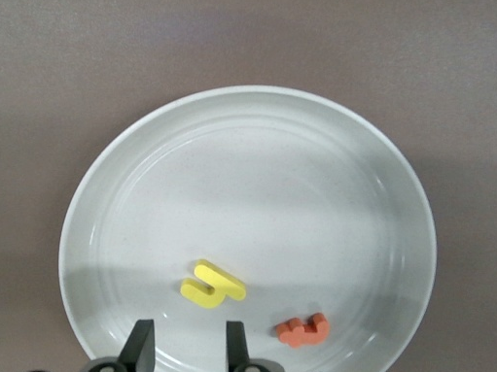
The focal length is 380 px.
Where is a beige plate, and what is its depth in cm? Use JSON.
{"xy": [292, 167], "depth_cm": 20.1}
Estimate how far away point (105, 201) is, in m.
0.195
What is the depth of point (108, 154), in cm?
17.9
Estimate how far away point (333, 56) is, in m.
0.192
